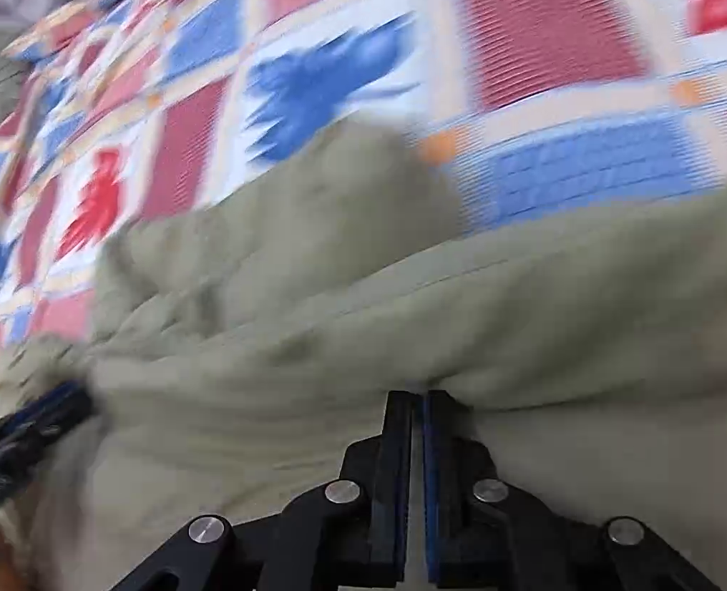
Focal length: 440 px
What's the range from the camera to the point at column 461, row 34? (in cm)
22.3 cm
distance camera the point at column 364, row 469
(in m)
0.085 m
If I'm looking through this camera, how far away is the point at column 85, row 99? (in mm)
481 mm
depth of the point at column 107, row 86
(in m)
0.457 m
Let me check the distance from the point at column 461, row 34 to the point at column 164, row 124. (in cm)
29.8 cm
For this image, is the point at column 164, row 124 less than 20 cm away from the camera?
No
